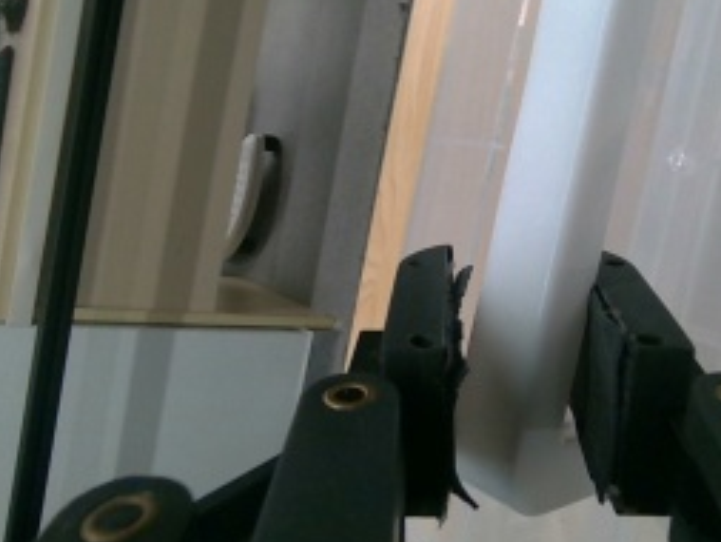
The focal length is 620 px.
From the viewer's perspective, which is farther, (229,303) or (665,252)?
(229,303)

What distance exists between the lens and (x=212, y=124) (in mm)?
1387

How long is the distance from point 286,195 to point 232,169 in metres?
0.474

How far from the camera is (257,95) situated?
6.964ft

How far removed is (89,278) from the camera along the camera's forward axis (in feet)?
4.299

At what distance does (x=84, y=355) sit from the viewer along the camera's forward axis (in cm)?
130.2

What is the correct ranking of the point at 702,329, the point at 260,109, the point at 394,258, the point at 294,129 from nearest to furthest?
the point at 702,329 → the point at 394,258 → the point at 294,129 → the point at 260,109

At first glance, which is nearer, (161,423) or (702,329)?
(702,329)

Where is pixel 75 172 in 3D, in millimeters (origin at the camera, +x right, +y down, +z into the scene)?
(-409, -143, 962)

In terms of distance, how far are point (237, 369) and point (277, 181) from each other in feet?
2.242

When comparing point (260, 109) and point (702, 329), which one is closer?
point (702, 329)

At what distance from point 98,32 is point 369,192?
0.757m

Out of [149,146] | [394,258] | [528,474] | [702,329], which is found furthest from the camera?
[149,146]

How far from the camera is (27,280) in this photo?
4.033 ft

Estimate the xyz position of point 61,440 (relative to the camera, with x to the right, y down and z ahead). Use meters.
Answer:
(-0.578, 0.332, 1.306)

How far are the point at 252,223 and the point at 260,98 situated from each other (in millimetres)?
419

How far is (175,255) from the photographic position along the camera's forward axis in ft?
4.565

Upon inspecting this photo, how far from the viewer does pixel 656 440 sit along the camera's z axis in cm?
7.6

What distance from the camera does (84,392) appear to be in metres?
1.313

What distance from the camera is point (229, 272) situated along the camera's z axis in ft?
6.992

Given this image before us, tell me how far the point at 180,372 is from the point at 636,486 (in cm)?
141.3

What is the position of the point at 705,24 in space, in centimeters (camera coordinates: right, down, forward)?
(17.4, -12.5, 29.0)

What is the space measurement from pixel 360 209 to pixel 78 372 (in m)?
0.712
